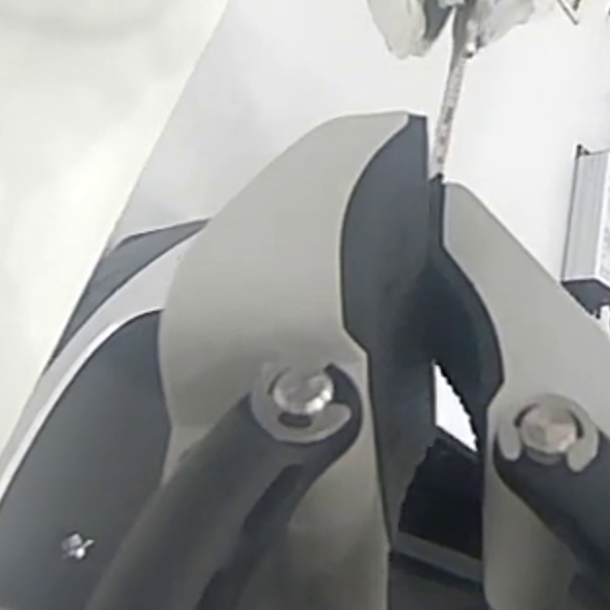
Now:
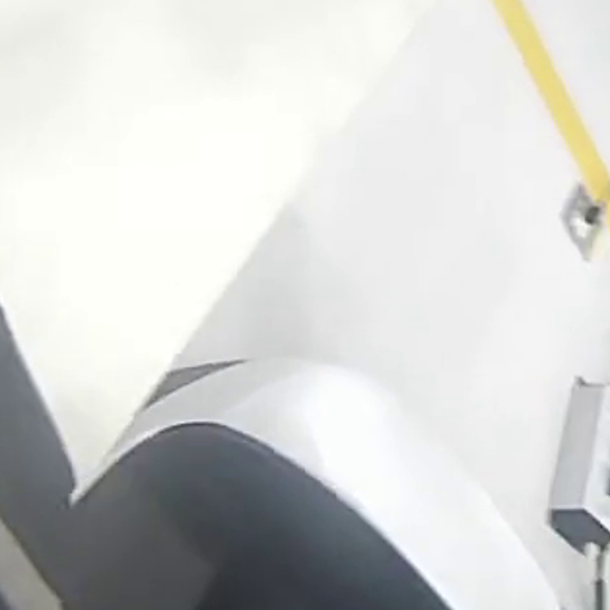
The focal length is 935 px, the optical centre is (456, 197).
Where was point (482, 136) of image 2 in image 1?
out of view
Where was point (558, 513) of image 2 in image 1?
[569, 285]
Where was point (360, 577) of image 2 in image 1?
hidden
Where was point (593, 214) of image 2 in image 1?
out of view
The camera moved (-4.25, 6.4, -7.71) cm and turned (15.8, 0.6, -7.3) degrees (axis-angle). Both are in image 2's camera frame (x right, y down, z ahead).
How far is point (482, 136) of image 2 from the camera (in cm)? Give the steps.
Match in image 1: out of view, so can't triangulate
Depth ≈ 164.6 cm
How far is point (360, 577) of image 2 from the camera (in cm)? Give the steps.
Match in image 1: hidden, so can't triangulate
Depth ≈ 75.9 cm
